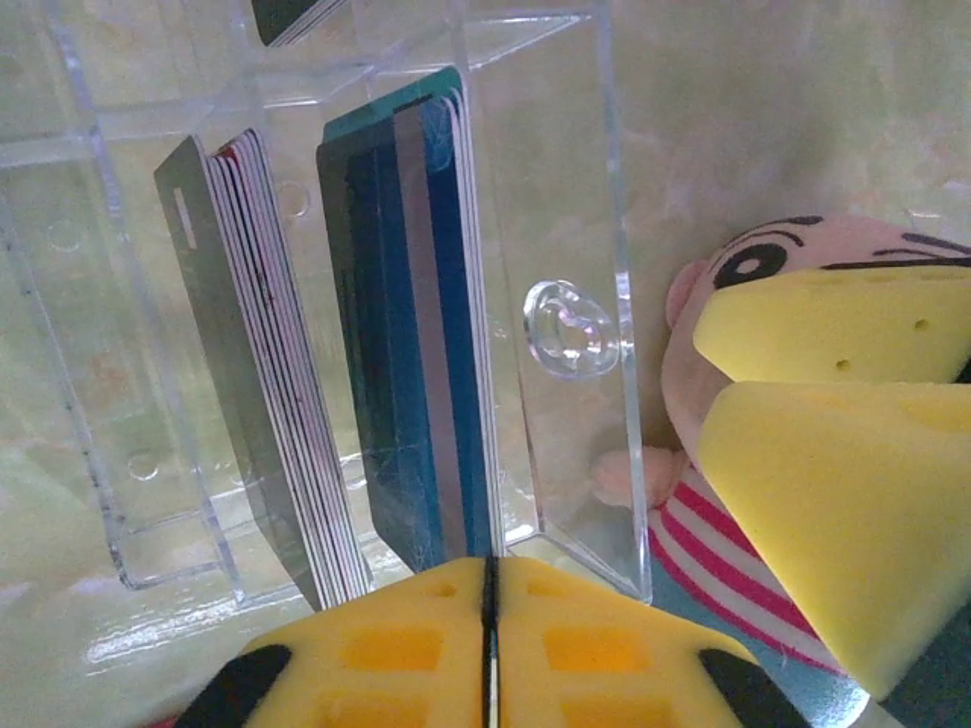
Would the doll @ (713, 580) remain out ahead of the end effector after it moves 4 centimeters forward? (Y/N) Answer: Y
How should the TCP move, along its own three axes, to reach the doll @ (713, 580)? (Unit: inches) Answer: 2.7 inches to the right; 3.0 inches down; 2.4 inches forward
